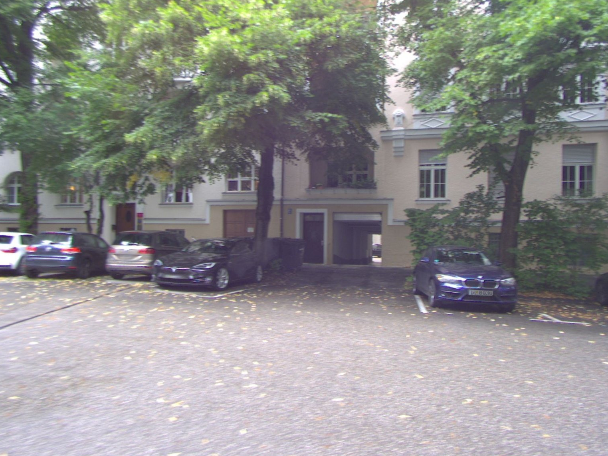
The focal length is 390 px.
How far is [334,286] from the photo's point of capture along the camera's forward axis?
1222cm

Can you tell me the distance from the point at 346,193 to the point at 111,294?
13317 mm

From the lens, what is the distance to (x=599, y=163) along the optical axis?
17.4m

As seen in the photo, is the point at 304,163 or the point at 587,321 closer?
the point at 587,321

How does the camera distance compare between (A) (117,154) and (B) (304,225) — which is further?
(B) (304,225)

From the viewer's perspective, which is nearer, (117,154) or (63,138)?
(117,154)

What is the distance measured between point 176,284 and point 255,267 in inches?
127

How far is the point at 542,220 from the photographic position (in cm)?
1237

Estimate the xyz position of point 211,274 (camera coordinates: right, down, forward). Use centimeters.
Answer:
(-246, 120, 1040)

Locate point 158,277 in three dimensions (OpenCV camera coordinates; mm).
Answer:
(-3697, 1212, 9920)

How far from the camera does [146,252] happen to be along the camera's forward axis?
11846 mm

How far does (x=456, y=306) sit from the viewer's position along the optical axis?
27.8ft

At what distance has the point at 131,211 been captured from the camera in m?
24.0

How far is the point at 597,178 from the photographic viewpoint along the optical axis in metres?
17.5

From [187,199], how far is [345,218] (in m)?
9.11

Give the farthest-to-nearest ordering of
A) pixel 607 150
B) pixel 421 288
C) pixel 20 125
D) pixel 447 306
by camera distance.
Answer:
pixel 607 150 > pixel 20 125 > pixel 421 288 > pixel 447 306

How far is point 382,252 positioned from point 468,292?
1121cm

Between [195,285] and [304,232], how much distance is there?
10.7m

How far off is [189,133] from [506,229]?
10204 mm

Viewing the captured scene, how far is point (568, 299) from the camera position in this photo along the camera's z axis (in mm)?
11117

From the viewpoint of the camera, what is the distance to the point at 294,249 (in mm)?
15994

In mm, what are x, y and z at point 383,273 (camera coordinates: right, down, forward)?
(3120, 1730, 15584)

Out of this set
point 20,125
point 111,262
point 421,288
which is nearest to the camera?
point 421,288
